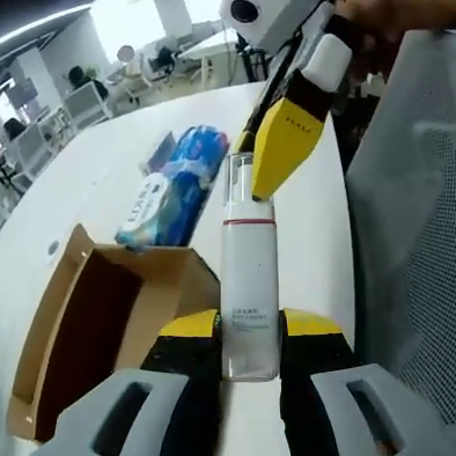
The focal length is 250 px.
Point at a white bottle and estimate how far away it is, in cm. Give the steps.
Pixel: (249, 276)
Opposite edges: (222, 266), (277, 266)
Apparent size = 277 - 222 = 55 px
Real size ≈ 2.6 cm
Distance = focal length × real size / apparent size = 250 × 2.6 / 55 = 11.8 cm
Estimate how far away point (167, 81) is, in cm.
411.6
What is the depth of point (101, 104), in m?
2.351
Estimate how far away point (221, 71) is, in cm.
252.1
